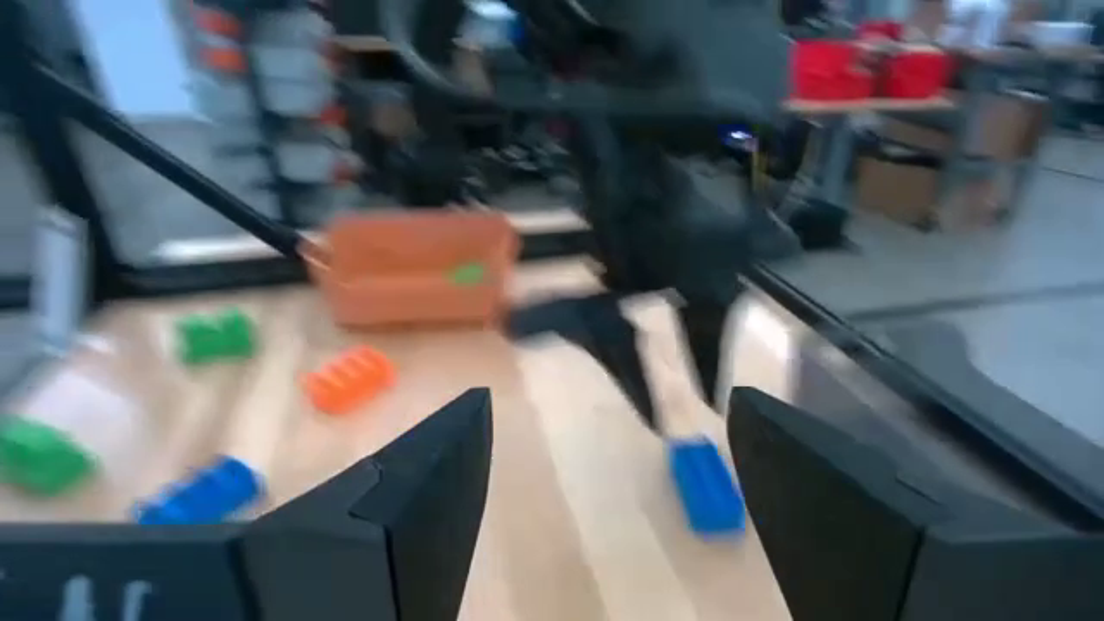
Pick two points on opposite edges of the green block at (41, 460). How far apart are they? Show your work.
Actual size: about 4.0 cm
Edge pixels: (30, 490), (54, 429)
Size in pixels = sqrt((54 - 30)^2 + (490 - 429)^2) = 66 px
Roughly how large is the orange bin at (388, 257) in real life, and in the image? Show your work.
Actual size: about 18.9 cm
Edge pixels: (310, 271), (511, 266)
Size in pixels = sqrt((511 - 310)^2 + (271 - 266)^2) = 201 px
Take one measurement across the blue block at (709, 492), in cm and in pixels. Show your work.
Actual size: about 6.4 cm
Edge pixels: (690, 439), (723, 531)
Size in pixels = sqrt((723 - 690)^2 + (531 - 439)^2) = 98 px
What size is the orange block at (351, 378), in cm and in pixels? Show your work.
Actual size: about 6.6 cm
Edge pixels: (312, 401), (386, 359)
Size in pixels = sqrt((386 - 312)^2 + (401 - 359)^2) = 85 px
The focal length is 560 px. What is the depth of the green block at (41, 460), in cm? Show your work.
Distance from the camera = focal length * actual size / size in pixels = 560 * 4.0 / 66 = 33.9 cm
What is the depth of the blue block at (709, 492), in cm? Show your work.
Distance from the camera = focal length * actual size / size in pixels = 560 * 6.4 / 98 = 36.6 cm
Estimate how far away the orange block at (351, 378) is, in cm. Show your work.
Distance from the camera = focal length * actual size / size in pixels = 560 * 6.6 / 85 = 43.5 cm
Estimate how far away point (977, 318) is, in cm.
231.1
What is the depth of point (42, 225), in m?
0.55
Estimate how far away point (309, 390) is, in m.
0.45
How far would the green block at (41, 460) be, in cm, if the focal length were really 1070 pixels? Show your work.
Distance from the camera = focal length * actual size / size in pixels = 1070 * 4.0 / 66 = 64.8 cm
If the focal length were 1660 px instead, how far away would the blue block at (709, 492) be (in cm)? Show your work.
Distance from the camera = focal length * actual size / size in pixels = 1660 * 6.4 / 98 = 108.4 cm
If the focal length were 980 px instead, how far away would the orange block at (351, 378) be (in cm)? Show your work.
Distance from the camera = focal length * actual size / size in pixels = 980 * 6.6 / 85 = 76.1 cm
